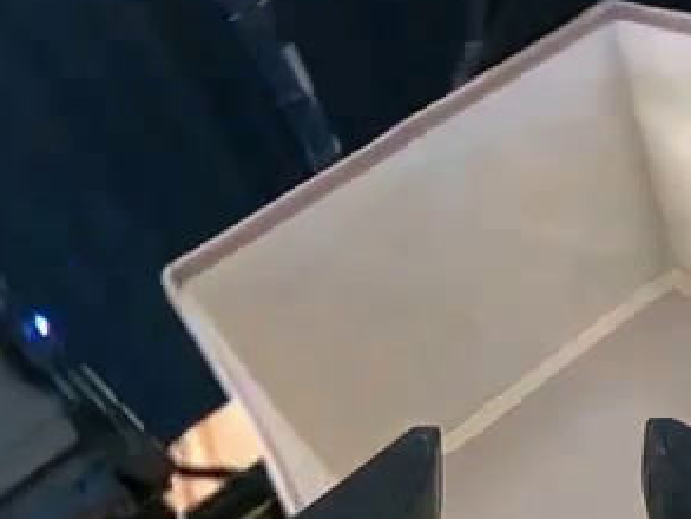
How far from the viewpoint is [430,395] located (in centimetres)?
47.5

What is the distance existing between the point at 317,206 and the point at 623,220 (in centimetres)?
21.2

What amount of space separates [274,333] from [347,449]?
93 millimetres

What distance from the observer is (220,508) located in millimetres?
558

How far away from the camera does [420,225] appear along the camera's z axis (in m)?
0.44

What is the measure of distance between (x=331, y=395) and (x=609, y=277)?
0.20 m

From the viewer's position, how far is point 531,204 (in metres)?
0.46

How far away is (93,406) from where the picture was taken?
1.542 ft

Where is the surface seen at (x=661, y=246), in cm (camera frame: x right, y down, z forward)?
(22.1, -1.0, 50.8)

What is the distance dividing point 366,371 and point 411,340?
0.106 feet

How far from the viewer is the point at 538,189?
459mm

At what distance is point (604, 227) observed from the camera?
48.5 centimetres

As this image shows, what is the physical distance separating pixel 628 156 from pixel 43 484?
39.1cm

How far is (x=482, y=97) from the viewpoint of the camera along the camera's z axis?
0.43 m

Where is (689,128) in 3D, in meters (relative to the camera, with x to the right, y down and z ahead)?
(0.202, -0.078, 0.427)

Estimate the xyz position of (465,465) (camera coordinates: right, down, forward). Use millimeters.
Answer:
(75, 129, 465)

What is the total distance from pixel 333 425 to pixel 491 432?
0.10 metres

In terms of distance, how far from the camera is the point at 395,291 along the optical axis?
44.4 centimetres
